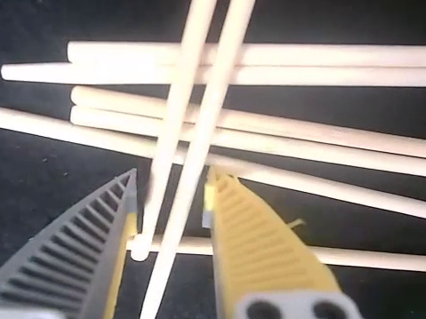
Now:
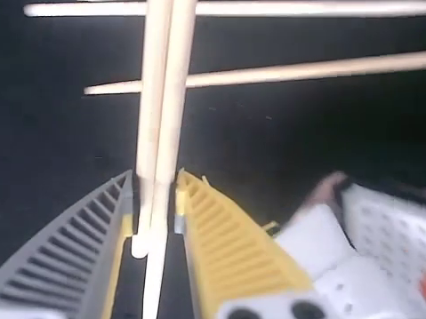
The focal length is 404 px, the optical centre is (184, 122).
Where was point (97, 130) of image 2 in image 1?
hidden
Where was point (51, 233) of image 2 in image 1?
on the gripper
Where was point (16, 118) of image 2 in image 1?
out of view
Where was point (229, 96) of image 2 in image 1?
hidden
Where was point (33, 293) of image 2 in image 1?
on the gripper
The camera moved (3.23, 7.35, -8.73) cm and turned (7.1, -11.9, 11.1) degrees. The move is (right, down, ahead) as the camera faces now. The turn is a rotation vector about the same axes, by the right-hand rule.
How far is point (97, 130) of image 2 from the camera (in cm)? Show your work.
Same point in image 1: hidden, so can't triangulate
Depth ~ 23.0 cm
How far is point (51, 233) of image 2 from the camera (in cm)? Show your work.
Same point in image 1: it moves with the camera, so can't triangulate
Depth ~ 9.9 cm
